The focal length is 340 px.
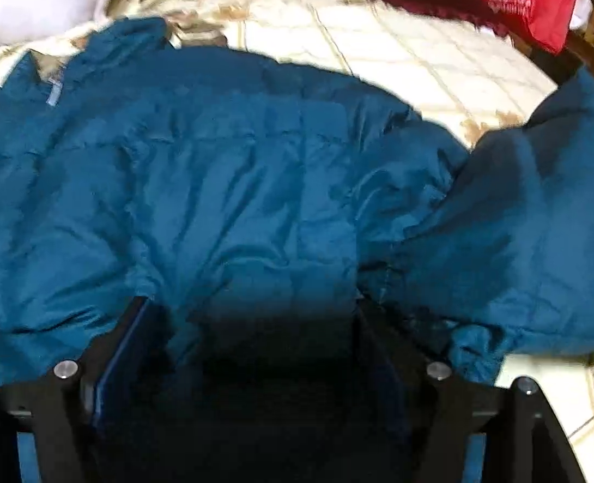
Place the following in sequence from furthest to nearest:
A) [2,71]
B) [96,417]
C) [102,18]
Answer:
[102,18], [2,71], [96,417]

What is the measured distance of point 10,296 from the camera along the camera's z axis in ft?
0.328

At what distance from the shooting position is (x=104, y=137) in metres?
0.147

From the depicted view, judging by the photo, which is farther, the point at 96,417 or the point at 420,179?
the point at 420,179

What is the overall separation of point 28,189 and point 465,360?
208 mm

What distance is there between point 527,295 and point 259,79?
0.206m

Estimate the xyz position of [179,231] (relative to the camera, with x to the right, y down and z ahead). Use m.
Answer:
(-0.047, -0.004, 0.129)

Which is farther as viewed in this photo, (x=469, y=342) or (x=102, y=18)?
(x=102, y=18)

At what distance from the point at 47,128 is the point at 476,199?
0.229 m

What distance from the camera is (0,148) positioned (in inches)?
5.46

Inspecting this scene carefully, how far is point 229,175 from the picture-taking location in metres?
0.137

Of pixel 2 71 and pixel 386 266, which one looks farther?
pixel 2 71

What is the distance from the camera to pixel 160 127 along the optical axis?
151mm

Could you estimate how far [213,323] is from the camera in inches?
4.46

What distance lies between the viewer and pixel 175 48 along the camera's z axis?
231mm

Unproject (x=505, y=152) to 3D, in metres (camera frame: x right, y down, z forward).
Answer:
(0.102, -0.040, 0.134)

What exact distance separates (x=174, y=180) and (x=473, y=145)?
24.0cm

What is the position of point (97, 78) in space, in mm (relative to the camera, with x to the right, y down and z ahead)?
(-155, -128, 206)

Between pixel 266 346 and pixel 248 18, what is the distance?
1.383 feet

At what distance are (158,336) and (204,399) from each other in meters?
0.029

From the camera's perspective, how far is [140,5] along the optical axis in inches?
19.74

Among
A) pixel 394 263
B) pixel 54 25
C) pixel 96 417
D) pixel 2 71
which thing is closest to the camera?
pixel 96 417

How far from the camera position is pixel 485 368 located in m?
0.111
